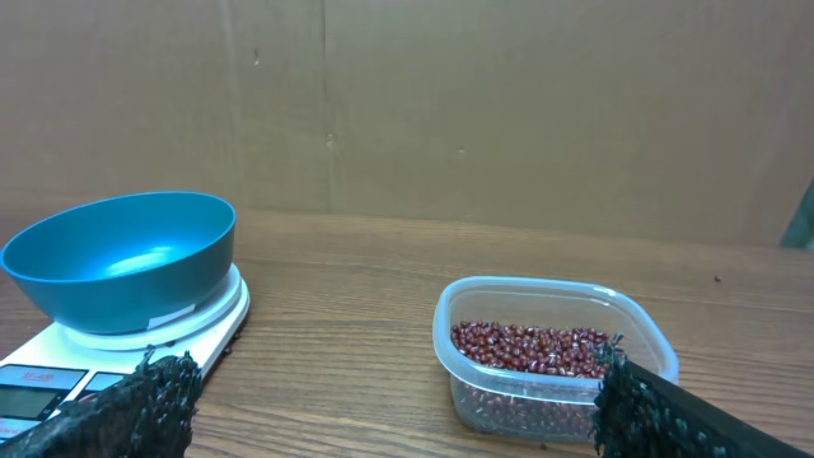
Query: Is the blue bowl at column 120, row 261 positioned to the left or right of the gripper in this frame? Reply in plain English.
Result: Left, judging by the image.
Query: Which way to the white scale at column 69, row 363 from the tool tip, left or right? Reply in plain English.
Result: Confirmed: left.
Query: For this image, determine the depth of the blue bowl. Report lengths in inches. Reply in plain English.
Result: I'd say 16 inches.
Query: What distance separates the white scale from the camera, in inches? Reply in plain English.
Result: Roughly 12 inches.
